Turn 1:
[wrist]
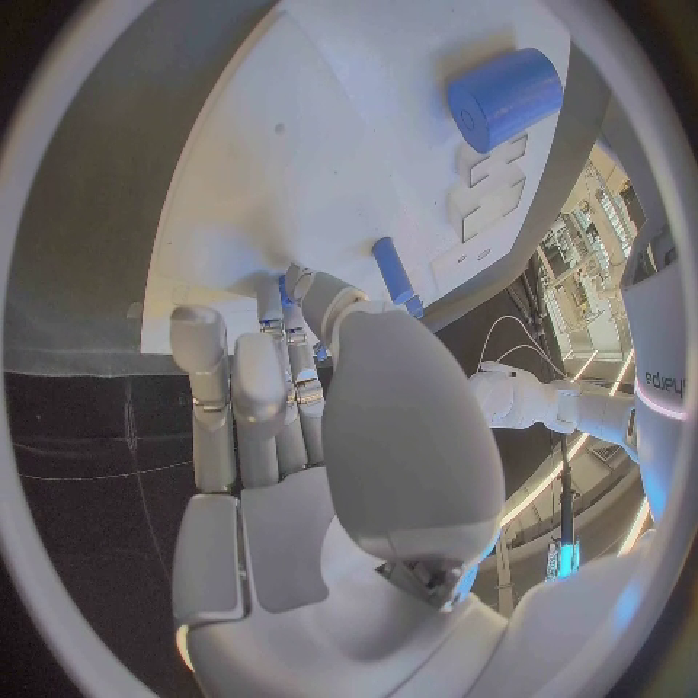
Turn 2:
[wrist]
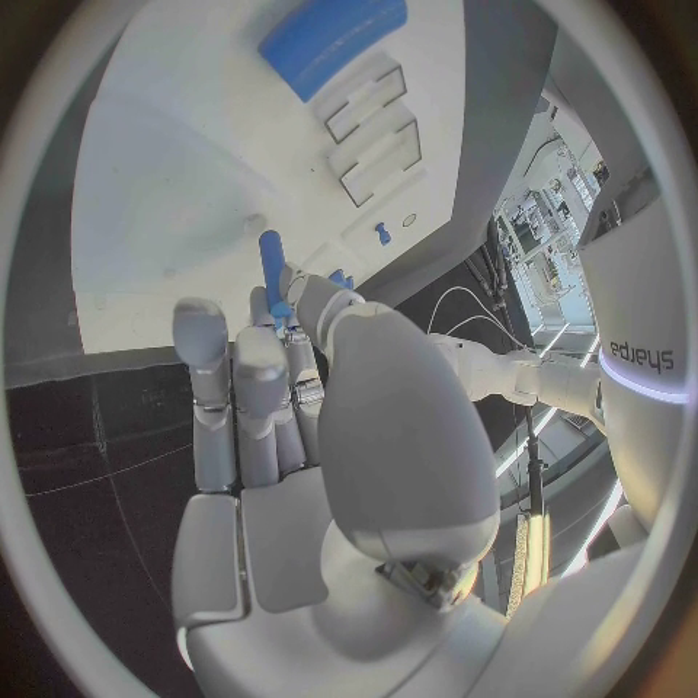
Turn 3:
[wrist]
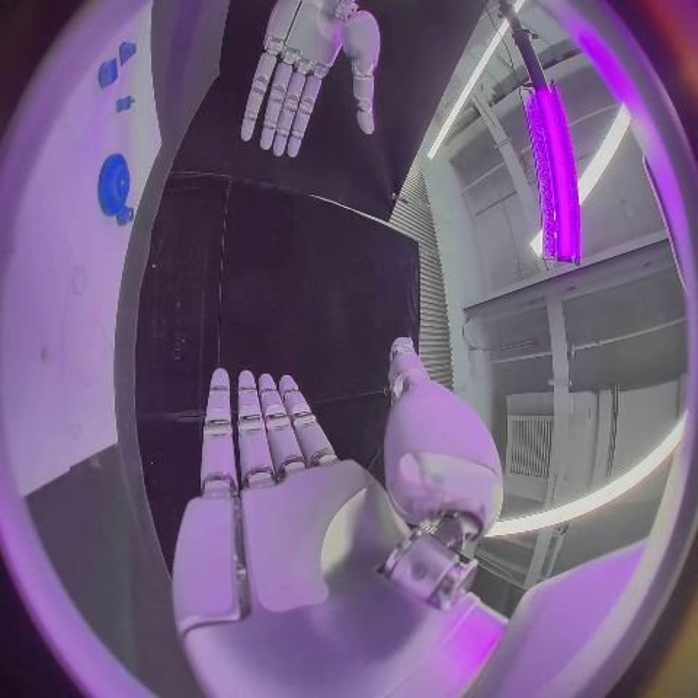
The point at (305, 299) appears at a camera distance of 86.3 centimetres.
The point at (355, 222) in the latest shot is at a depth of 102.0 centimetres.
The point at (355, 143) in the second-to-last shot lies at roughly 10.6 centimetres from the camera.
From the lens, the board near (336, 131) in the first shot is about 7.0 centimetres away.
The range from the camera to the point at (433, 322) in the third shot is 139.1 centimetres.
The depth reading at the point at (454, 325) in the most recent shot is 149.9 centimetres.
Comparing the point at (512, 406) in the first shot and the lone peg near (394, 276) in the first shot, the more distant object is the point at (512, 406) in the first shot.
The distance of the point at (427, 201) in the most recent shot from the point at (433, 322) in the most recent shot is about 96.7 centimetres.
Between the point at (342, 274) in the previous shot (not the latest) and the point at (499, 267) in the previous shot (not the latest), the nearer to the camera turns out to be the point at (342, 274) in the previous shot (not the latest).
